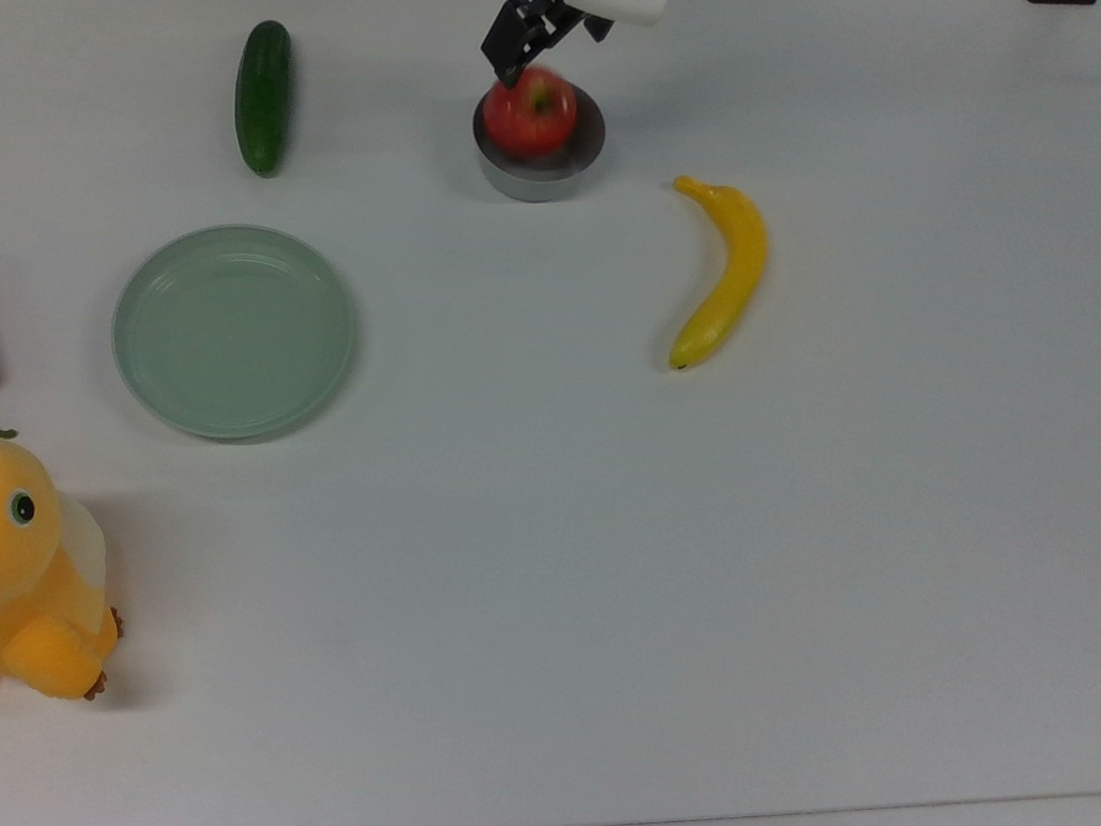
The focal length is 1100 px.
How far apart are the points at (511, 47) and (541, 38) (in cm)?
3.3
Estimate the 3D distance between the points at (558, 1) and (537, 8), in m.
0.016
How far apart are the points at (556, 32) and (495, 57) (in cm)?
4.8
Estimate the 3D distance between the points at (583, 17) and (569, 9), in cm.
1.3
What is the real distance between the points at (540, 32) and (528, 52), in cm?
1.6
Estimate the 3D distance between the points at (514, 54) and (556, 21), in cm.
3.8
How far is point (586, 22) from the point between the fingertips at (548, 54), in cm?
4.4
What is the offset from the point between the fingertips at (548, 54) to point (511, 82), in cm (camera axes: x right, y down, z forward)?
-3.3, 2.9, -2.3
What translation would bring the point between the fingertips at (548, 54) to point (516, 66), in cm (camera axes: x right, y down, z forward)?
-3.1, 2.1, -4.3
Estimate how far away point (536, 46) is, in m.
0.833
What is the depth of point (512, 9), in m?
0.790
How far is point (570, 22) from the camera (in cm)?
81.3
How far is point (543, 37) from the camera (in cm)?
82.6
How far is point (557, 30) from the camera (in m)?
0.819
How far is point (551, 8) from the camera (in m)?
0.796
